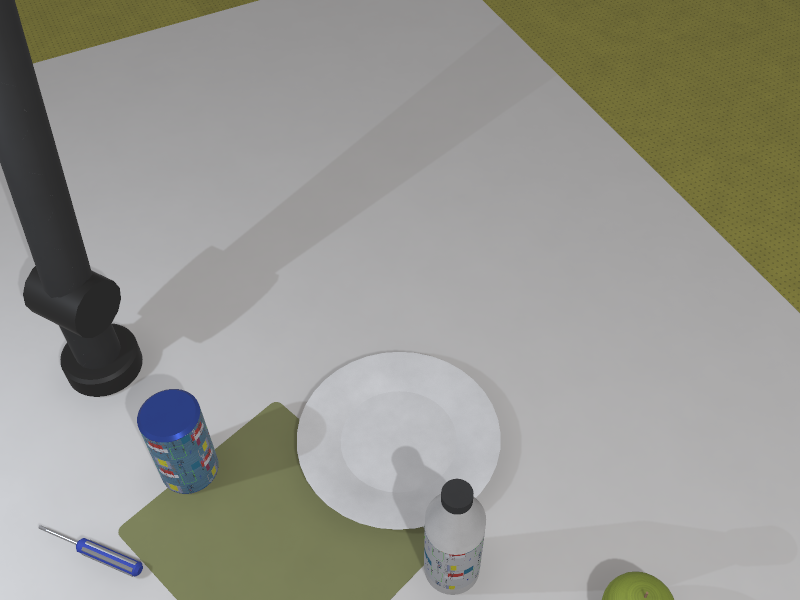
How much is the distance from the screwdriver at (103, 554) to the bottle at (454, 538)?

Roughly 0.387 m.

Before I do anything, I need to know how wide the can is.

0.062 m, roughly.

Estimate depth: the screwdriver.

0.953 m or so.

